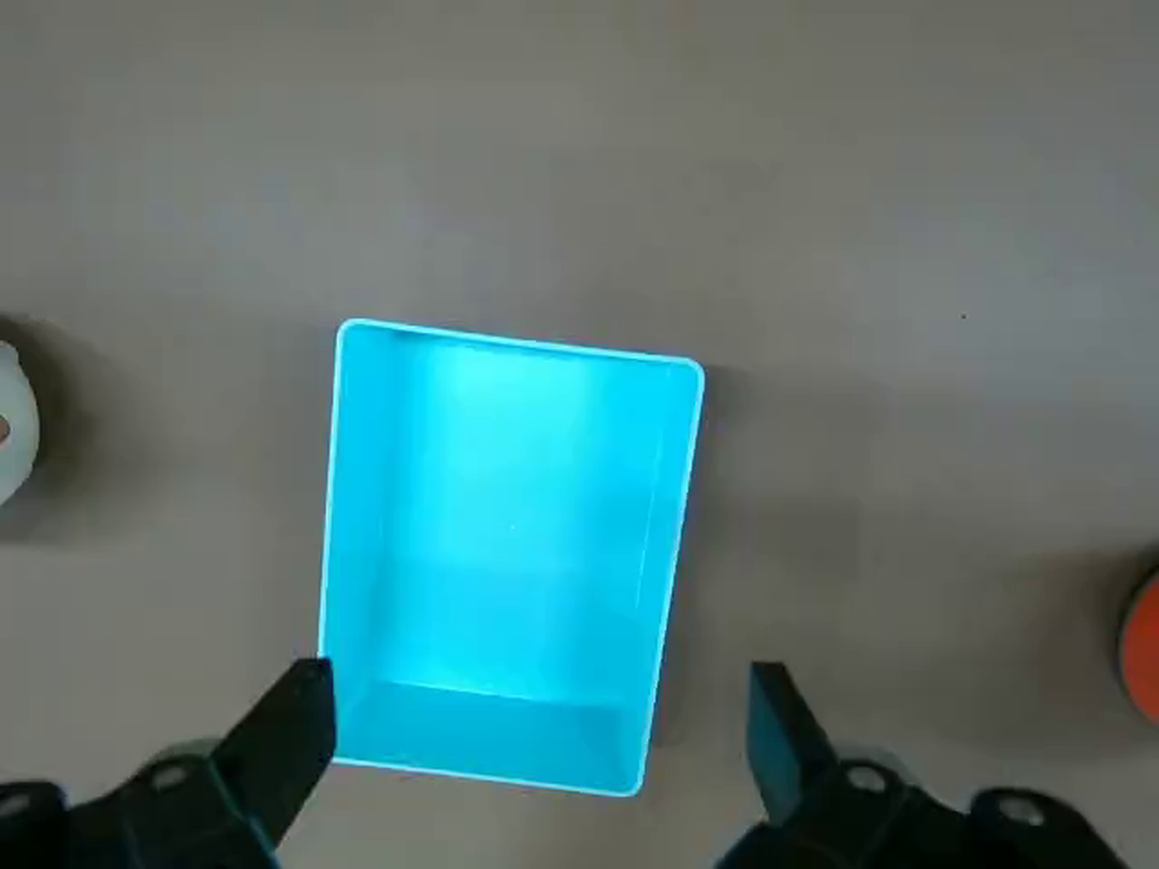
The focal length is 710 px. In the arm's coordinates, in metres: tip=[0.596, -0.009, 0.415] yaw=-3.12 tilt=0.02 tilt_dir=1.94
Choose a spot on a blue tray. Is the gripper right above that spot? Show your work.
Blue tray: at (504, 502)
Where the gripper would land: (578, 435)
Gap right in the picture ≈ -0.061 m
Gap up in the picture ≈ -0.055 m
Picture right, in the arm's axes = (cos(yaw), sin(yaw)) = (cos(-3.12), sin(-3.12)) = (-1.000, -0.022)
Picture up, in the arm's axes = (-sin(yaw), cos(yaw)) = (0.022, -1.000)
Move = gap right × picture right + gap up × picture up = -0.061 × (-1.000, -0.022) + (-0.055) × (0.022, -1.000) = (0.060, 0.056) m
Goal = tip + move = (0.596, -0.009) + (0.060, 0.056) = (0.656, 0.047) m
Length of the move = √(0.060² + 0.056²) = 0.082 m
Lined up (within 0.02 m)? 0.082 ≥ 0.02, so no
